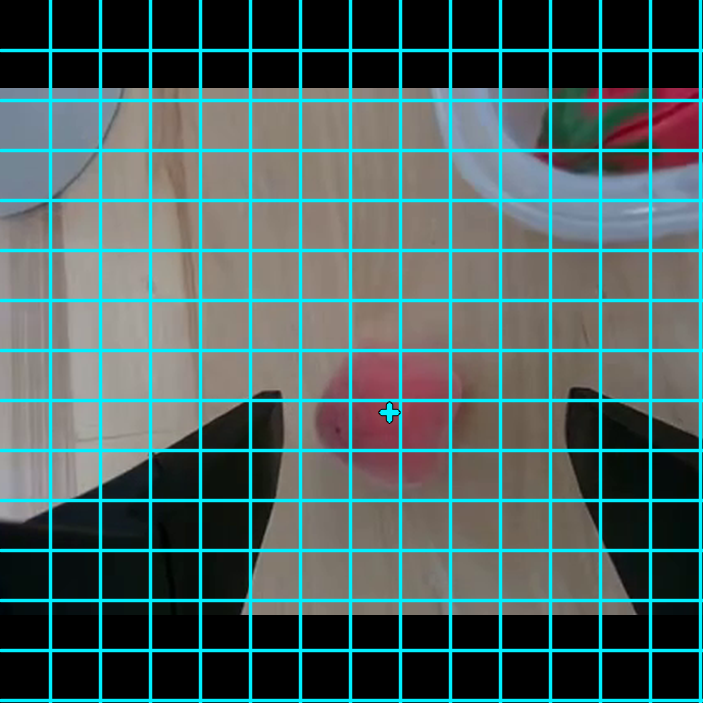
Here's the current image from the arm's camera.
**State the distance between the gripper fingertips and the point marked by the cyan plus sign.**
0.7 cm.

